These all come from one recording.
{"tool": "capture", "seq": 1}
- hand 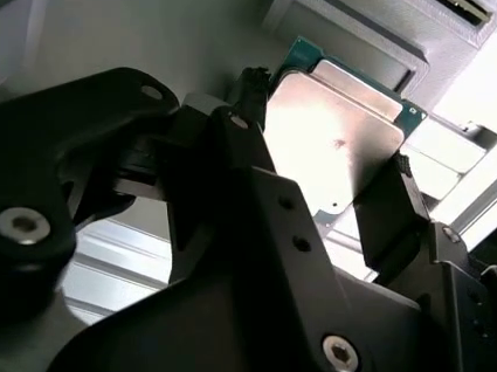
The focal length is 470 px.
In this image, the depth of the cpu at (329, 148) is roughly 15 centimetres.
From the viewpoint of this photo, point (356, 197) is 16 centimetres away.
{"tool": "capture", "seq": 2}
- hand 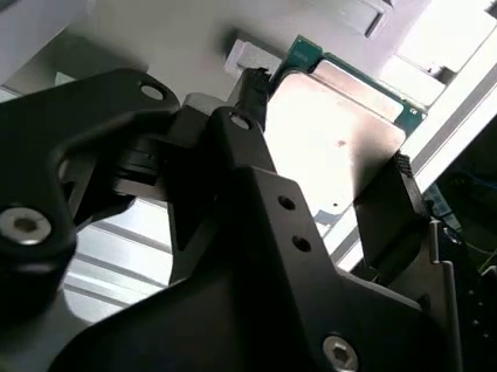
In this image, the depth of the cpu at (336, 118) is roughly 14 centimetres.
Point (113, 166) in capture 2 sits 11 centimetres from the camera.
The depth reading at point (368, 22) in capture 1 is 16 centimetres.
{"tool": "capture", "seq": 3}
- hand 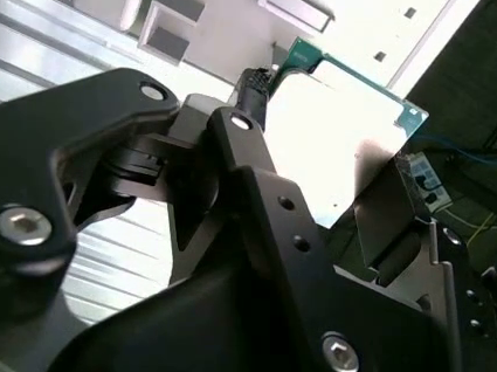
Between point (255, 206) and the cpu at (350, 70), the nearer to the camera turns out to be point (255, 206).
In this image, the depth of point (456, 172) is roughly 138 centimetres.
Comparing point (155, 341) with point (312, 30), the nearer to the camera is point (155, 341).
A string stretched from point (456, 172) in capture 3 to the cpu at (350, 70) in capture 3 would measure 139 centimetres.
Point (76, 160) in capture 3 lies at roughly 9 centimetres from the camera.
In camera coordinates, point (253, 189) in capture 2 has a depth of 9 centimetres.
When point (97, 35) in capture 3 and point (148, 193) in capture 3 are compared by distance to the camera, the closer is point (148, 193) in capture 3.
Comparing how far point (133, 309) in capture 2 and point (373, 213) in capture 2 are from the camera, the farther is point (373, 213) in capture 2.
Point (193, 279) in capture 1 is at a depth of 8 centimetres.
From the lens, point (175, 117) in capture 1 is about 12 centimetres away.
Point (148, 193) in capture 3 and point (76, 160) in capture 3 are 3 centimetres apart.
